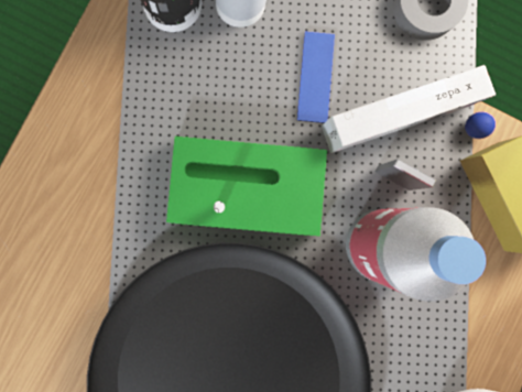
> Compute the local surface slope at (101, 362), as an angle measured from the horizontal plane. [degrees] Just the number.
31
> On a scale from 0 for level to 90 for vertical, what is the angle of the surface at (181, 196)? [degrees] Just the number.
0
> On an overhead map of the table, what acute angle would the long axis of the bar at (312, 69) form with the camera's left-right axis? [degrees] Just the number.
85
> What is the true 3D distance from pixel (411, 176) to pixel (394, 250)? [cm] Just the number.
9.4
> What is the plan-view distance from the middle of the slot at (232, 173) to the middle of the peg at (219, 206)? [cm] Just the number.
3.3
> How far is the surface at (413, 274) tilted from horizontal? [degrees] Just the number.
54
